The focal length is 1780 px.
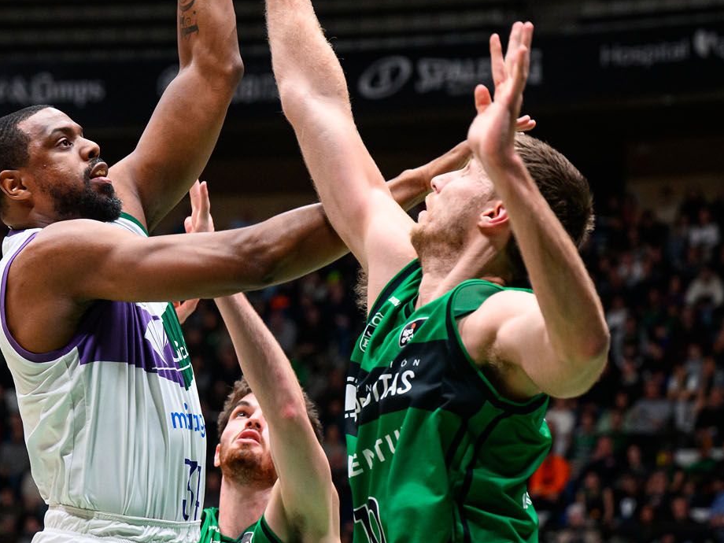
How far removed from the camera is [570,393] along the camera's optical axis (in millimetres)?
3607

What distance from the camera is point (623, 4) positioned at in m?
24.1

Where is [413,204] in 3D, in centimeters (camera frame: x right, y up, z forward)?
(13, 18, 468)

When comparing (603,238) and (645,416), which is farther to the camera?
(603,238)

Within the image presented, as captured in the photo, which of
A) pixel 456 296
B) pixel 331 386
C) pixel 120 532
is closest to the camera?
pixel 456 296

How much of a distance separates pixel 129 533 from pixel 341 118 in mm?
1237

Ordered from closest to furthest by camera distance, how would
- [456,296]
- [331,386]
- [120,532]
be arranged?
[456,296]
[120,532]
[331,386]

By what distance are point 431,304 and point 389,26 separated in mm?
21404

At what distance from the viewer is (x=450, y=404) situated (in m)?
3.84

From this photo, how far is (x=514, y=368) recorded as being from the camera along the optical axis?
3.77 meters

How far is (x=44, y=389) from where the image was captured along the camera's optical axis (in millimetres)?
4698

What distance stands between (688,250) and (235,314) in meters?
16.7

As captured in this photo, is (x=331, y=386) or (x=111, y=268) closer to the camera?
(x=111, y=268)

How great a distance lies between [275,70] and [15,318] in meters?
0.96

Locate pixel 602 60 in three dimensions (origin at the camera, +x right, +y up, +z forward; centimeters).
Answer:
(305, 268, 2287)

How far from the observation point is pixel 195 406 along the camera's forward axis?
4.95 meters

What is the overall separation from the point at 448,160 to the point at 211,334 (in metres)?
17.3

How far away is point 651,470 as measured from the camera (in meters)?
17.8

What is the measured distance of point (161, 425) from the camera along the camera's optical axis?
187 inches

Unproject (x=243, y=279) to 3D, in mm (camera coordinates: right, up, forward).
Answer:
(-297, -21, 4449)

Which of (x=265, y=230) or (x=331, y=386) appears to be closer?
(x=265, y=230)

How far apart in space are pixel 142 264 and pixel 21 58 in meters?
21.4

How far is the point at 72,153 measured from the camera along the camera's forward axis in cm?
498
